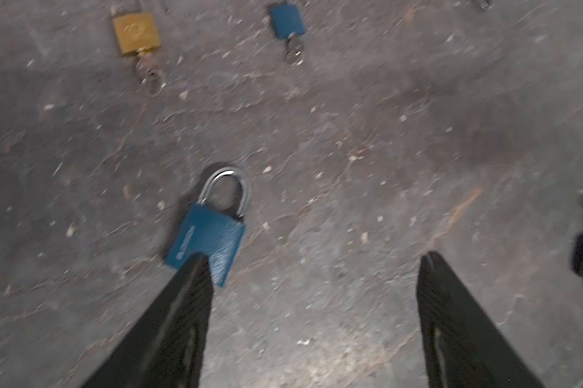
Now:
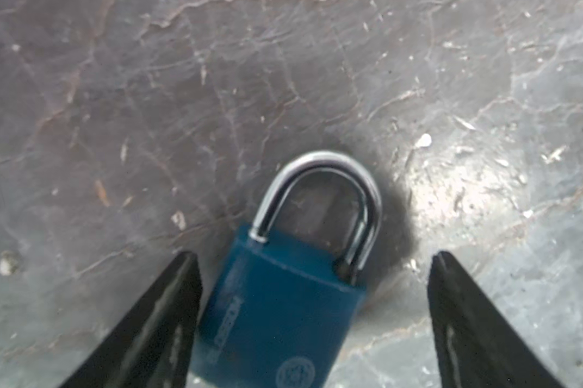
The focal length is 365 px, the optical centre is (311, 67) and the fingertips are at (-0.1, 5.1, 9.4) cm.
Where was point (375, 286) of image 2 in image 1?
[249, 234]
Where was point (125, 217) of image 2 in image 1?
[136, 204]
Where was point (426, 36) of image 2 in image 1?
[266, 128]
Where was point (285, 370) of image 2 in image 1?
[212, 260]
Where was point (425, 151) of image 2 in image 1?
[268, 173]
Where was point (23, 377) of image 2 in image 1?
[66, 297]
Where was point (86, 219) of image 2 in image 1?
[116, 205]
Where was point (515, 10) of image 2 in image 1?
[298, 119]
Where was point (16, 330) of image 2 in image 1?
[68, 268]
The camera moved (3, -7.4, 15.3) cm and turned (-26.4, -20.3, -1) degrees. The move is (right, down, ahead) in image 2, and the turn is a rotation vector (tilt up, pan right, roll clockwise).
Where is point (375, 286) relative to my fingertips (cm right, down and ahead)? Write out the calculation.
Match in image 1: (249, 234)
Lens distortion: small
Corrected for the turn = (249, 234) rotated by (26.4, 20.3, 1) degrees = (380, 54)
Disparity in y = 54 - 286 = -232 px
Pixels from centre = 54 - 67 = -13 px
Depth = (focal length · move down - pixels from centre · move ahead) / disparity = (365 · (-7.4) - (-13) · 15.3) / (-232) = (-2701 - (-198.9)) / (-232) = -2502.1 / (-232) = 10.8 cm
Right of the camera ≈ 1.9 cm
Down from the camera ≈ 6.1 cm
From the fingertips = (right, down, depth) - fingertips = (1.9, 6.1, 10.8) - (-0.1, 5.1, 9.4) = (2.0, 1.0, 1.4) cm
Would closing now pinch that exact spot? maybe
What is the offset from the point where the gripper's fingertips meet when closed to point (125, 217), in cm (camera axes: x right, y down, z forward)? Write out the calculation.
Match in image 1: (136, 204)
Lens distortion: small
Corrected for the turn = (136, 204) rotated by (26.4, 20.3, 1) degrees = (283, 22)
Disparity in y = 22 - 217 = -195 px
Pixels from centre = 22 - 67 = -45 px
Depth = (focal length · move down - pixels from centre · move ahead) / disparity = (365 · (-7.4) - (-45) · 15.3) / (-195) = (-2701 - (-688.5)) / (-195) = -2012.5 / (-195) = 10.3 cm
Right of the camera ≈ -5.3 cm
Down from the camera ≈ 4.0 cm
From the fingertips = (right, down, depth) - fingertips = (-5.3, 4.0, 10.3) - (-0.1, 5.1, 9.4) = (-5.2, -1.1, 0.9) cm
Would closing now pinch that exact spot? no
